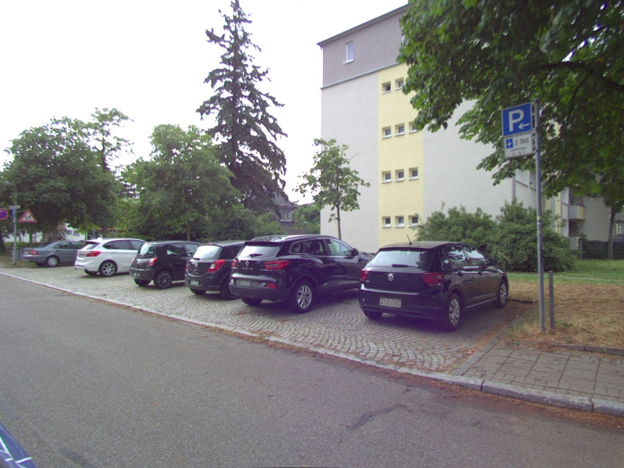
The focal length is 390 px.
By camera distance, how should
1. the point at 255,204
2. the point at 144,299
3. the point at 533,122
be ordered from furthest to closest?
the point at 255,204
the point at 144,299
the point at 533,122

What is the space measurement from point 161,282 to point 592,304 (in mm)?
10785

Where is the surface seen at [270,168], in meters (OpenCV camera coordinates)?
(-5.02, -7.61, 46.20)

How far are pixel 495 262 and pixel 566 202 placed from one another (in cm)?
3299

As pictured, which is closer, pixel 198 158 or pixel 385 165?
pixel 198 158

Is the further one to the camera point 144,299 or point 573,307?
point 144,299

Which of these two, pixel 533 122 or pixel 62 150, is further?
pixel 62 150

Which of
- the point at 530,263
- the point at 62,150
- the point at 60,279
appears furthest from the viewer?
the point at 62,150

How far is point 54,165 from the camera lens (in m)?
23.2

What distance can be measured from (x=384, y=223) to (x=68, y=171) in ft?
63.4

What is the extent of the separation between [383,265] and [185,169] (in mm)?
15151

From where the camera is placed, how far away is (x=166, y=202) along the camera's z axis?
20736mm

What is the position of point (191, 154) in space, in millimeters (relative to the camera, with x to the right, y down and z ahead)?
(-6525, -4205, 20854)

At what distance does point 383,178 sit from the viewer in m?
24.9

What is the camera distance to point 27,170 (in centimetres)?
2205

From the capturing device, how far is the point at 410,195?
23.5 metres

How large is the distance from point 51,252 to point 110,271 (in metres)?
7.76

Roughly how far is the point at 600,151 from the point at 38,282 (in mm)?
17998

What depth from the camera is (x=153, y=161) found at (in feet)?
65.2

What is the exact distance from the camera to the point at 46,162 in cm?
2260

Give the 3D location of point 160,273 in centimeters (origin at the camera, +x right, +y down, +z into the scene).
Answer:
(-465, 118, 1184)

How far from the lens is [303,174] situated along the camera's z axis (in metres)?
15.6

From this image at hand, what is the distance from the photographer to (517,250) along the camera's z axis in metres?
16.6
